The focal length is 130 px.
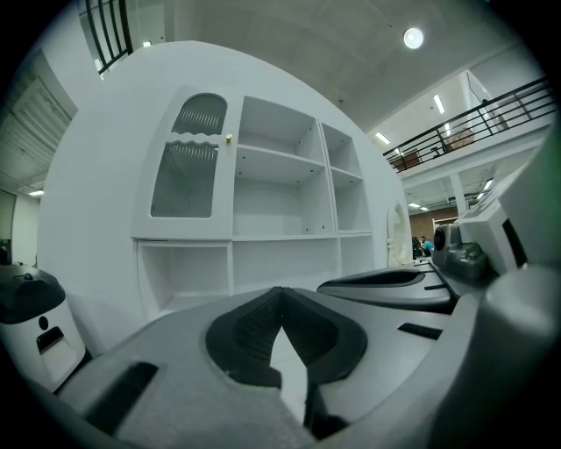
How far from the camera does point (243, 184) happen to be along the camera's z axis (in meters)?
0.64

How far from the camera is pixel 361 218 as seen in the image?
2.240 feet

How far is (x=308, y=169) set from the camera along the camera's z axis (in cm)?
59.1

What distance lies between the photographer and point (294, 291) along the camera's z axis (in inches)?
3.94

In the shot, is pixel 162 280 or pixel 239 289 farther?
pixel 239 289

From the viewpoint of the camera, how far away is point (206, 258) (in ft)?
1.73

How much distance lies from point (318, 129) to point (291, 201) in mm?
415

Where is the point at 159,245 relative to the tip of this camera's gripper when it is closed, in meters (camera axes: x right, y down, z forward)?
(-0.341, 0.007, 0.175)

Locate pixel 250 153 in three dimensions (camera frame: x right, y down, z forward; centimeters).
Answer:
(-11.5, -25.8, 45.5)

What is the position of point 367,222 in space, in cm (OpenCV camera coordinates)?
(47.0, -0.4, 64.6)

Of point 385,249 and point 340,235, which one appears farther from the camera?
point 385,249

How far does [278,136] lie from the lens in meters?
0.73

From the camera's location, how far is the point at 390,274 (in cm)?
10.8

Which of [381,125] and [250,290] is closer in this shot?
[250,290]

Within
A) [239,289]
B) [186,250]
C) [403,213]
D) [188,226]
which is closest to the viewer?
[188,226]

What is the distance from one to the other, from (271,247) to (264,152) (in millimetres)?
440

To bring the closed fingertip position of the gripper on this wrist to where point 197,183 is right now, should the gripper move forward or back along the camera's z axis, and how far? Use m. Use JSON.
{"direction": "forward", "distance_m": 0.233}

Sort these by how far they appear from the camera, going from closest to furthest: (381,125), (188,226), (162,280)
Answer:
(188,226) < (162,280) < (381,125)

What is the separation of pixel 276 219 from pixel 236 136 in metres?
0.43

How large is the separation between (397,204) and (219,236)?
1847 millimetres

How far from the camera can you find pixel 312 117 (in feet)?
1.95

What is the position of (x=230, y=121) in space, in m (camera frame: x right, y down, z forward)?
(-0.183, -0.372, 0.398)

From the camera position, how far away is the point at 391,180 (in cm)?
144.3

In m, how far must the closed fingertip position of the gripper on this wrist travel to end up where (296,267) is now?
0.63

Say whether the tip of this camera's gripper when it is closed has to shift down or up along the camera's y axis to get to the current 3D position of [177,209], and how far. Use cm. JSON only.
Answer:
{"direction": "up", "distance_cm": 9.2}

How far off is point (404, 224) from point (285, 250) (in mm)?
1727

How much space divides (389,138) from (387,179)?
459.4 centimetres
